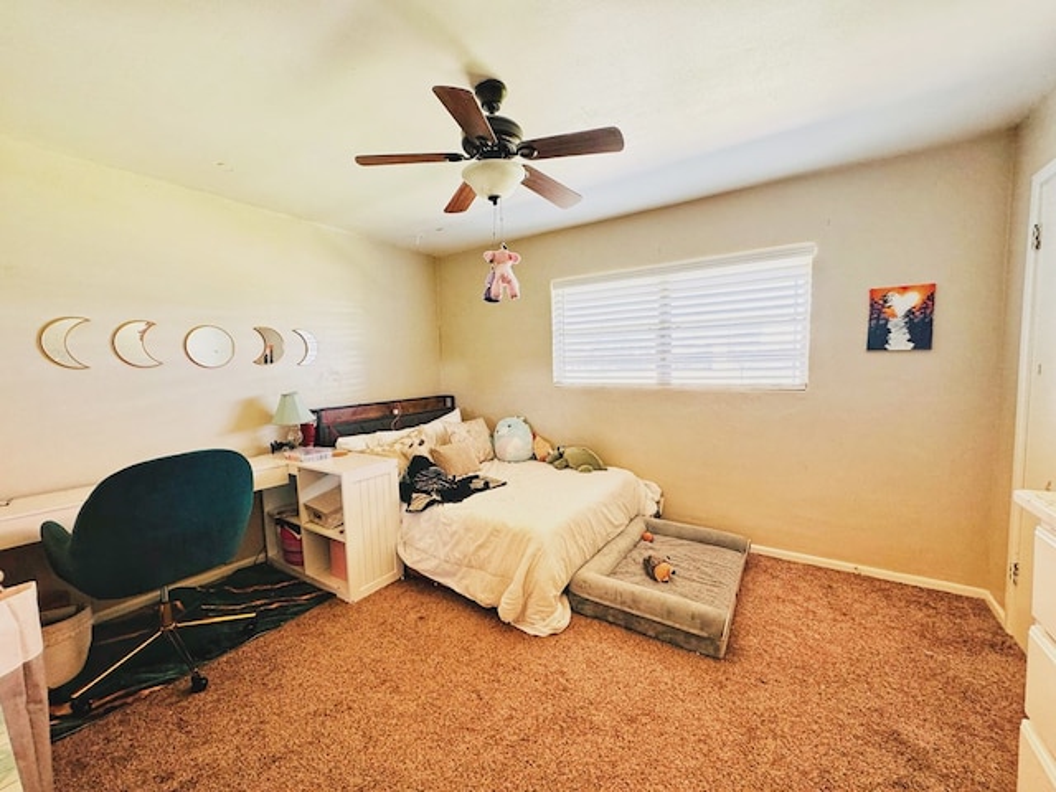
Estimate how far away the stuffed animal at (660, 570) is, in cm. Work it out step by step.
Endpoints: (643, 569), (674, 569)
True size ≈ 17.8 cm
Apparent size = 674 - 643 = 31 px
Focal length ≈ 420 px
Depth = focal length * true size / apparent size = 420 * 17.8 / 31 = 241.2 cm
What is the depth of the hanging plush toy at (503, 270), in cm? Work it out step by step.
Endpoints: (501, 244), (500, 302)
True size ≈ 31.6 cm
Apparent size = sqrt((501 - 500)^2 + (302 - 244)^2) = 58 px
Depth = focal length * true size / apparent size = 420 * 31.6 / 58 = 228.8 cm
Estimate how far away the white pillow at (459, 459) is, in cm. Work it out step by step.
Endpoints: (432, 459), (478, 459)
True size ≈ 32.9 cm
Apparent size = 478 - 432 = 46 px
Depth = focal length * true size / apparent size = 420 * 32.9 / 46 = 300.4 cm
